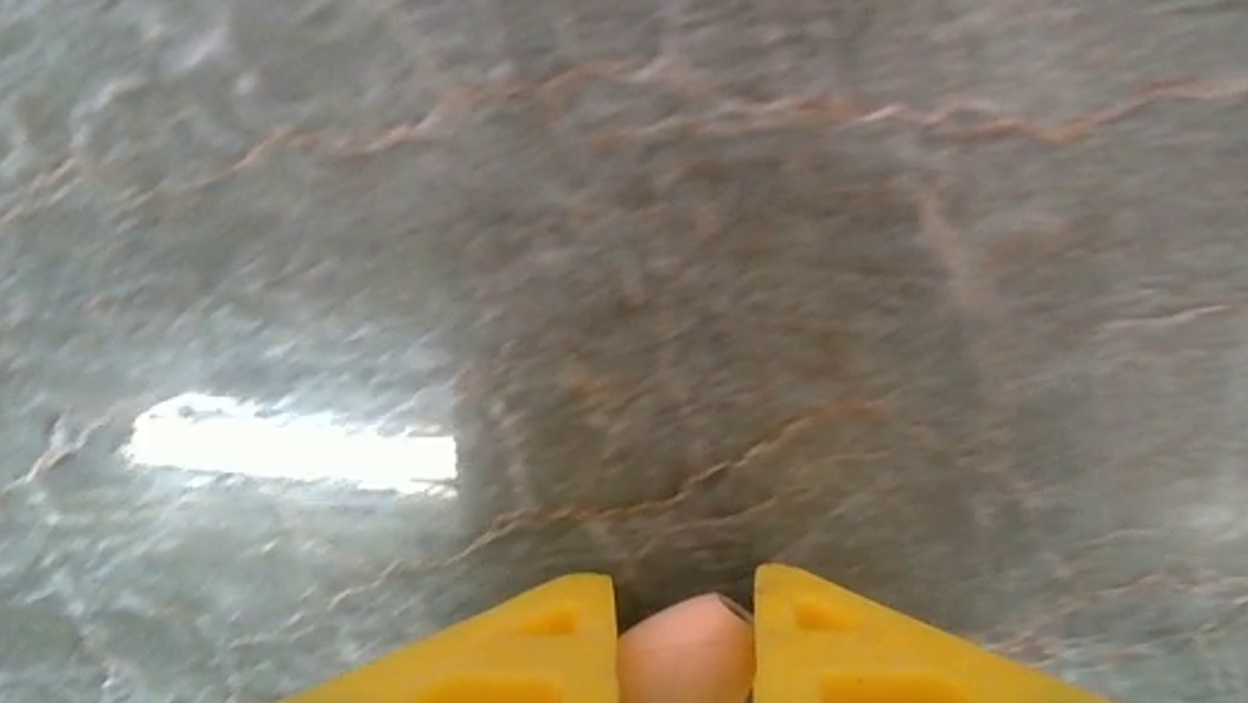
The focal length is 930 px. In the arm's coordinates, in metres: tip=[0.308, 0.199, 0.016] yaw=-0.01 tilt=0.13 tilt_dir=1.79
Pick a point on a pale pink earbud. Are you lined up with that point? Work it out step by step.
Pale pink earbud: at (686, 678)
Spot straight below the gripper: (694, 614)
Offset right in the picture ≈ -0.001 m
Offset up in the picture ≈ -0.002 m
Picture right, in the arm's axes = (cos(yaw), sin(yaw)) = (cos(-0.01), sin(-0.01)) = (1.000, -0.010)
Picture up, in the arm's axes = (-sin(yaw), cos(yaw)) = (0.010, 1.000)
Move = offset right × picture right + offset up × picture up = -0.001 × (1.000, -0.010) + (-0.002) × (0.010, 1.000) = (-0.001, -0.002) m
New position = tip + move = (0.308, 0.199) + (-0.001, -0.002) = (0.307, 0.197) m
Distance to move = √((-0.001)² + (-0.002)²) = 0.002 m
Lined up (within 0.02 m)? 0.002 < 0.02, so yes
